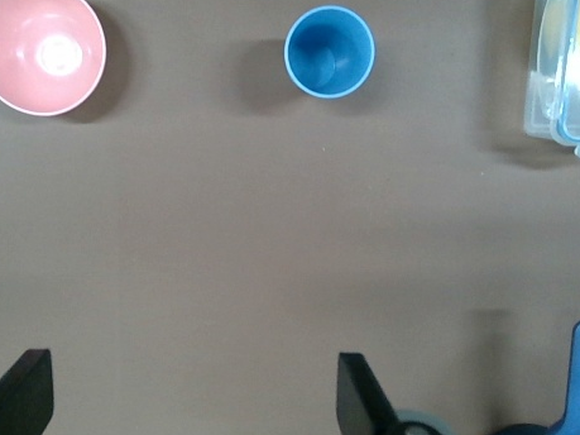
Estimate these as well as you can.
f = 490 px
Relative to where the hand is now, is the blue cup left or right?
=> Right.
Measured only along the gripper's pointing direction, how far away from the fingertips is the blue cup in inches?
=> About 14.8 in.
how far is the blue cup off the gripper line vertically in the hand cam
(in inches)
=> 6.6 in up.
